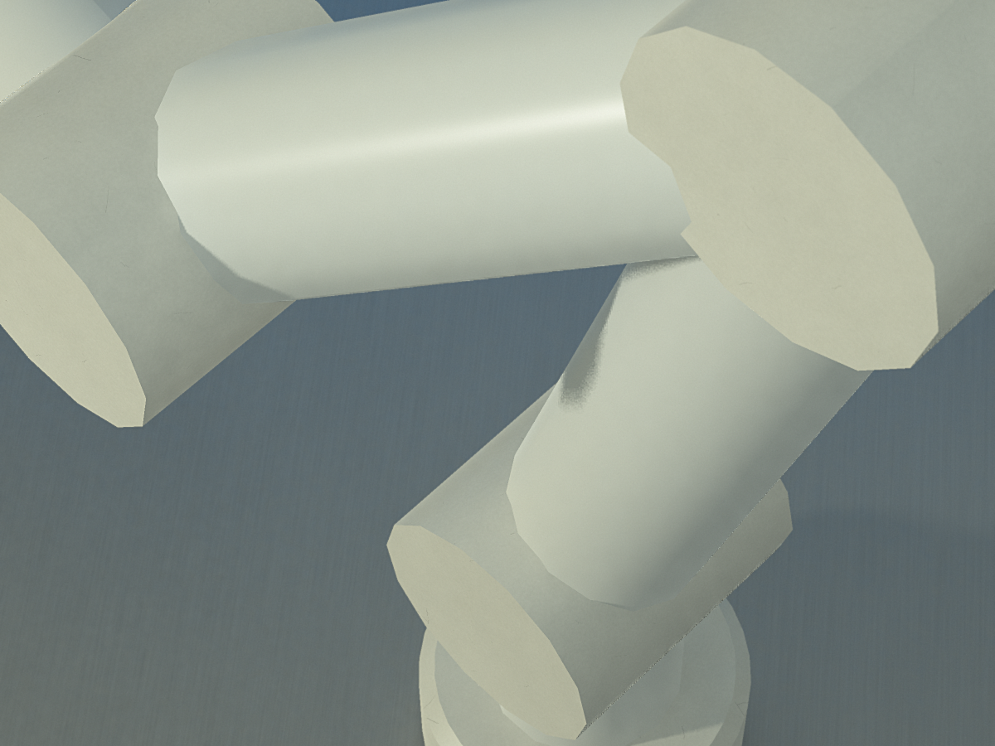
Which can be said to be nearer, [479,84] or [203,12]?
[479,84]

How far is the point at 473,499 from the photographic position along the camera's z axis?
646mm

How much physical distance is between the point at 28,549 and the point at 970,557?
0.253 m

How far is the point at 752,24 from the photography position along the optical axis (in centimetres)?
41.6

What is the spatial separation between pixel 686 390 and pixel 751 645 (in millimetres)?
256

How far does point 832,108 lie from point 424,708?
1.143 ft

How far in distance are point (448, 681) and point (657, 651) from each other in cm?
8.7

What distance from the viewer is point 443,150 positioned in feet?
1.569

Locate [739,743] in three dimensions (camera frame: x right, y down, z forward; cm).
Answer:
(6.1, 9.3, 73.3)

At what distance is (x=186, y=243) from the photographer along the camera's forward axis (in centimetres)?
52.1

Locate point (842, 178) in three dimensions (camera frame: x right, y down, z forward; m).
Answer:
(0.049, -0.028, 0.415)

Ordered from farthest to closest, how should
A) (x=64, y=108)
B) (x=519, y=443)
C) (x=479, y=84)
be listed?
(x=519, y=443) > (x=64, y=108) > (x=479, y=84)

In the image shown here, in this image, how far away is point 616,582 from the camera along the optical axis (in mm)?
622

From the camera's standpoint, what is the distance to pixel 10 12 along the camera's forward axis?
0.560 meters

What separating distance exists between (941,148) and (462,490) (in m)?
0.256

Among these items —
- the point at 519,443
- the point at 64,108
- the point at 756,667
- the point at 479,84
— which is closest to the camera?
the point at 479,84

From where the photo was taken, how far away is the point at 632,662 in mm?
648

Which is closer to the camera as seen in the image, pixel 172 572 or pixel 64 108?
pixel 64 108

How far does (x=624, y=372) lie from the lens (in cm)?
54.1

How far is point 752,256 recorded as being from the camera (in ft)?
1.478

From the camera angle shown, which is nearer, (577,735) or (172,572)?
(577,735)

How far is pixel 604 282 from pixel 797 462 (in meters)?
0.079

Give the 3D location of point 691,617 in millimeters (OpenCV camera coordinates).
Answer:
(44, 55, 658)
